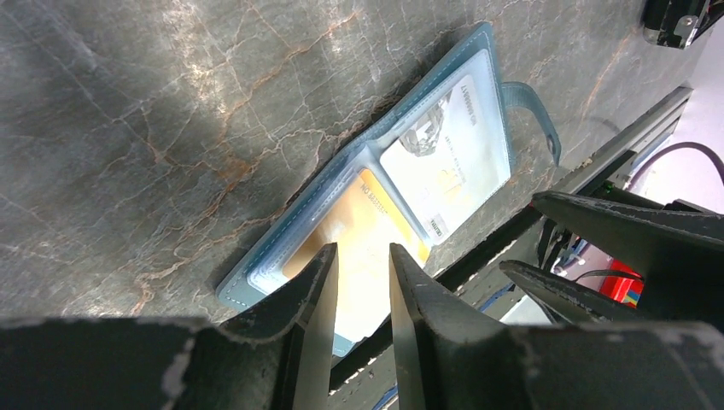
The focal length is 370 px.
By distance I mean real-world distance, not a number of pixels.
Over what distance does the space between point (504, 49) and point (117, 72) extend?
0.572 ft

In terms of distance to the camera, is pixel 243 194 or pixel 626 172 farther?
pixel 626 172

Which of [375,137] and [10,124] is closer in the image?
[10,124]

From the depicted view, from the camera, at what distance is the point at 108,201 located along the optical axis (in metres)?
0.102

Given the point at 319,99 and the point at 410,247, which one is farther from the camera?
the point at 410,247

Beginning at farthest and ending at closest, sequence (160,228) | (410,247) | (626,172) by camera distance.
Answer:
(626,172), (410,247), (160,228)

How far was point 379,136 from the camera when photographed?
14.9cm

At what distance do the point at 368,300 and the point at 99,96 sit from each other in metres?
0.143

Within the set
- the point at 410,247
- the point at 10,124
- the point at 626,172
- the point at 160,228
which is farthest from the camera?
the point at 626,172

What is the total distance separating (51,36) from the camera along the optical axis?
0.081m

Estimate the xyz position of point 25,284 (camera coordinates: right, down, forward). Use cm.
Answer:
(-9.2, 2.1, 9.8)

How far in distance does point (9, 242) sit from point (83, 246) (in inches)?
0.59

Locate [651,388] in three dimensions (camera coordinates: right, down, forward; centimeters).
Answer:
(2.3, 1.5, 3.0)

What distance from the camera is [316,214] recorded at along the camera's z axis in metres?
0.148

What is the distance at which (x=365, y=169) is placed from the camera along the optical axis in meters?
0.151

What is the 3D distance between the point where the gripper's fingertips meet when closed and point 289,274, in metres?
0.032

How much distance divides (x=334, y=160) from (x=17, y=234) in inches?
3.82

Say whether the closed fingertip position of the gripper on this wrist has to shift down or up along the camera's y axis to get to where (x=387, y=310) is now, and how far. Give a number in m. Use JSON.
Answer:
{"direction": "down", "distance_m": 0.041}

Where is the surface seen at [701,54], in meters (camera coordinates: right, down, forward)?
(0.439, -0.201, 0.483)

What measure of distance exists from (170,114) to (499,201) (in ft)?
0.738

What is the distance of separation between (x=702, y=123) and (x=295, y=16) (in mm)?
700

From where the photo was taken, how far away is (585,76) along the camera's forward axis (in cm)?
27.3

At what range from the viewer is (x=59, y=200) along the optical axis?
0.311ft

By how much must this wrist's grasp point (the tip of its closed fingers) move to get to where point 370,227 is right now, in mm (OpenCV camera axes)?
(3, -9, 18)

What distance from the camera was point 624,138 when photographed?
41.5 centimetres

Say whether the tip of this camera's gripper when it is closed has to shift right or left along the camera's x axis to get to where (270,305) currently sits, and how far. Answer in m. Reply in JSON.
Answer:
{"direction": "left", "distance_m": 0.020}

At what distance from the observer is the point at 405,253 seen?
128mm
